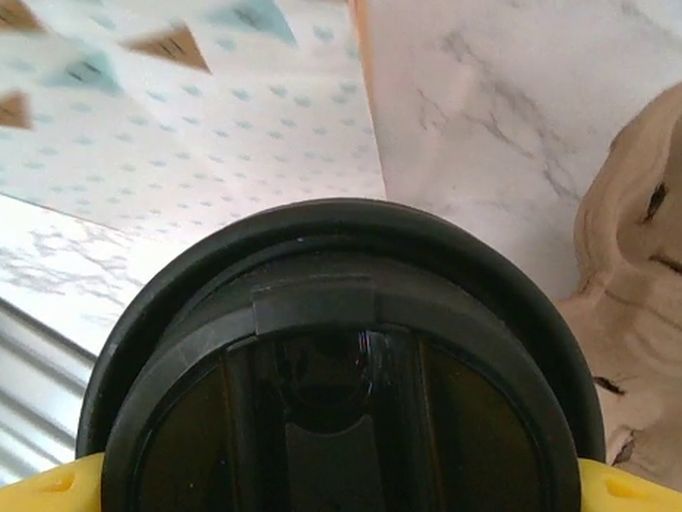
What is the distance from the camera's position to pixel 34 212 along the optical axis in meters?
0.36

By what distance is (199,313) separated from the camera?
0.08 meters

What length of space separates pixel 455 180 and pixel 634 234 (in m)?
0.10

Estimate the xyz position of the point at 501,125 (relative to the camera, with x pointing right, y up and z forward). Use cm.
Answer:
(9.0, 7.3, 32.6)

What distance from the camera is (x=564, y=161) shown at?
319 mm

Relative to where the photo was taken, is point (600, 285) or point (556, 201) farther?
point (556, 201)

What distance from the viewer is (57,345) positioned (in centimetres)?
34.9

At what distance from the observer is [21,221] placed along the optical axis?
0.36 m

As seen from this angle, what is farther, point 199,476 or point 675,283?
point 675,283

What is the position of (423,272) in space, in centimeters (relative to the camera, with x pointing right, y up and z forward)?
(1.3, -0.3, 9.2)

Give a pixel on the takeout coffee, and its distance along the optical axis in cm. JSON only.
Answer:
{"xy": [335, 427], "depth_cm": 7.9}

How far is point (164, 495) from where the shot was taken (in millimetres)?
77

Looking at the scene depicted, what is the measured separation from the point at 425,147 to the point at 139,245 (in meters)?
0.18

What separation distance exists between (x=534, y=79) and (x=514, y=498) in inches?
11.58

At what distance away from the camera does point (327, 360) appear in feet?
0.26

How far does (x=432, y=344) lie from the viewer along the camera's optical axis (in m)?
0.08

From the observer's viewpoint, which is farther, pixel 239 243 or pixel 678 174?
pixel 678 174
